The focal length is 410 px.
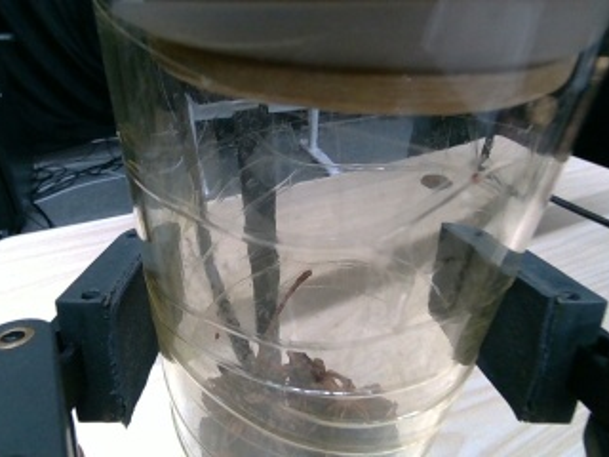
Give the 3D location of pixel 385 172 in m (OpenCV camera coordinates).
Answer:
(0.010, -0.007, 0.055)

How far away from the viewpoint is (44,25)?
1.57 m

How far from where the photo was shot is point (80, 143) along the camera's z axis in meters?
1.90

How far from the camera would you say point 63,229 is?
17.20 inches

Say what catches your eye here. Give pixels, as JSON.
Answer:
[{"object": "clear glossy glass jar", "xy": [324, 286]}]

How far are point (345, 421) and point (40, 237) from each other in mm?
455

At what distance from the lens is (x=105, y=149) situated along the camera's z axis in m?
1.95

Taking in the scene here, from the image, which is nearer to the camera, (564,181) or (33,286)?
(33,286)

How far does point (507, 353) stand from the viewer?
0.291ft

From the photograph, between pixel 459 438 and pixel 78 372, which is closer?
pixel 78 372

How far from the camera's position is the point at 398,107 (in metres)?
0.05

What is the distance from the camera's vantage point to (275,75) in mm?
49

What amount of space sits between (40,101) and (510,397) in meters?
2.12

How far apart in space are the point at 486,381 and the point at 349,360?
0.27 meters

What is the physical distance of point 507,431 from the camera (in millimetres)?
270

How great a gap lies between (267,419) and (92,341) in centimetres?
3.5

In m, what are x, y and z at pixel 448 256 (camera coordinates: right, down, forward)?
(0.021, 0.004, 0.064)

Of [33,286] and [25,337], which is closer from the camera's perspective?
[25,337]
